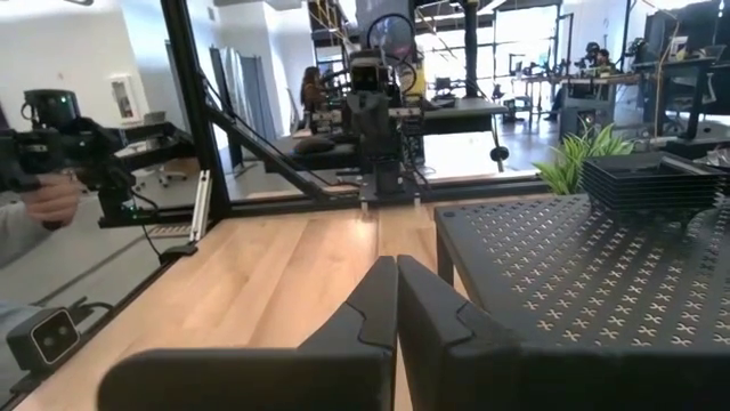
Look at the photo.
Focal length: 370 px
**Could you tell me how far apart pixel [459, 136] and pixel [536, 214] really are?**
0.943 m.

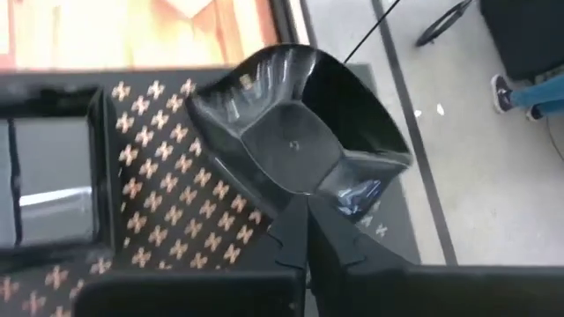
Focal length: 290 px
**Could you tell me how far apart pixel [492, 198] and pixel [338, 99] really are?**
1.781 m.

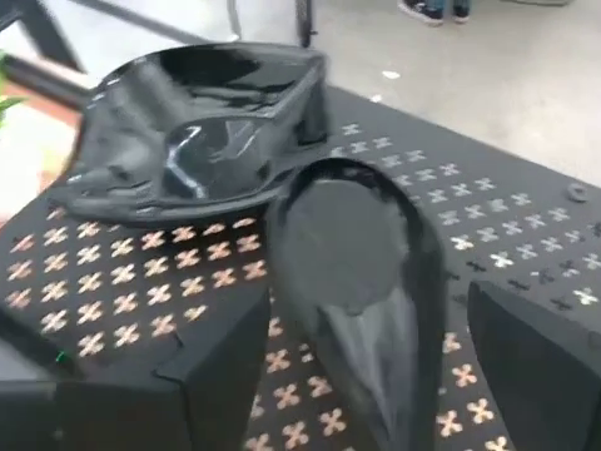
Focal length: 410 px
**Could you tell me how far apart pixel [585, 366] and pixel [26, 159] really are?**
0.367 m.

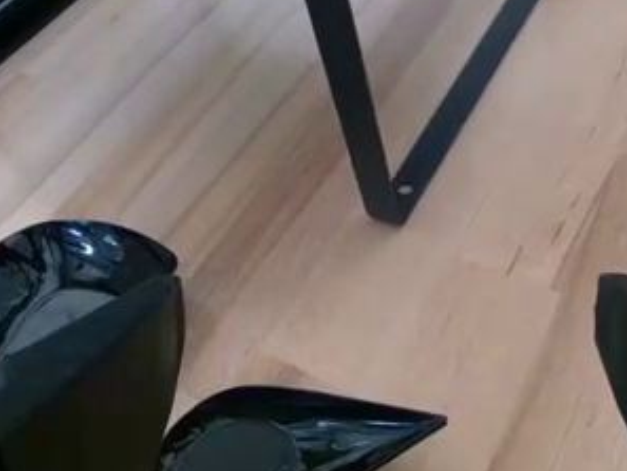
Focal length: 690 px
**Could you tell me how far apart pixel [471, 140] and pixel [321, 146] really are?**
0.070 m.

